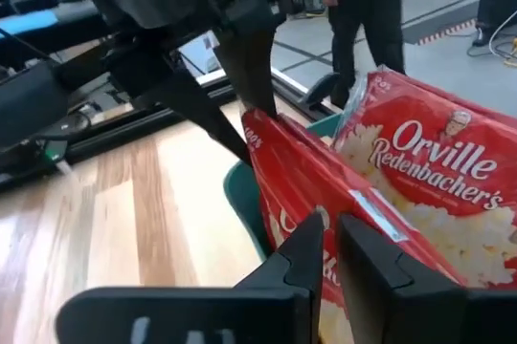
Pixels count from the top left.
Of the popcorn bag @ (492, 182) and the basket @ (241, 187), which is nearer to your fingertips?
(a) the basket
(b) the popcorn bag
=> b
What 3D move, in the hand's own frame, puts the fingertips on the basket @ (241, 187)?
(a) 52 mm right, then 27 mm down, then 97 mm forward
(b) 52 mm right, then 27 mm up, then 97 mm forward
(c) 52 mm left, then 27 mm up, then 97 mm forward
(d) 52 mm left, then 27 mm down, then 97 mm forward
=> d
